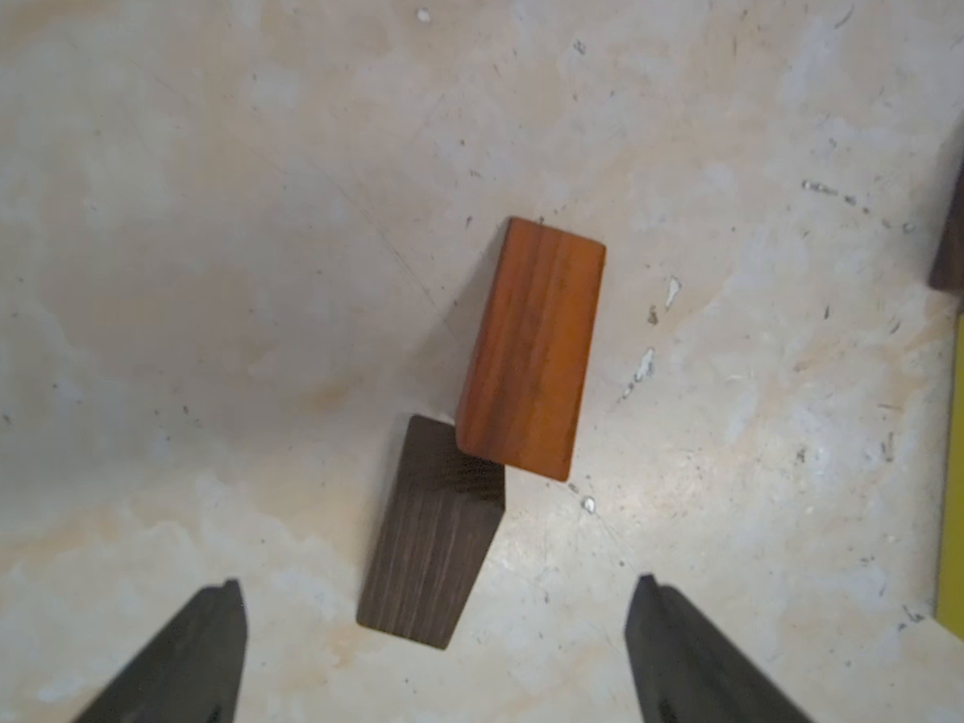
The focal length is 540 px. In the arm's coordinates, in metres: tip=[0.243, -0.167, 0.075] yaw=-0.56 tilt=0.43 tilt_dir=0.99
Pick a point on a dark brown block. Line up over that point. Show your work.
Dark brown block: pixel (432, 538)
Spot straight below the gripper: (419, 494)
Offset right in the picture ≈ 0.004 m
Offset up in the picture ≈ -0.013 m
Picture right, in the arm's axes = (cos(yaw), sin(yaw)) = (cos(-0.56), sin(-0.56)) = (0.847, -0.531)
Picture up, in the arm's axes = (-sin(yaw), cos(yaw)) = (0.531, 0.847)
Move = offset right * picture right + offset up * picture up = 0.004 * (0.847, -0.531) + (-0.013) * (0.531, 0.847) = (-0.004, -0.013) m
Target = tip + move = (0.243, -0.167) + (-0.004, -0.013) = (0.239, -0.180) m
Length of the move = sqrt((-0.004)^2 + (-0.013)^2) = 0.014 m
Lined up to begin with (within 0.02 m)? 0.014 < 0.02, so yes
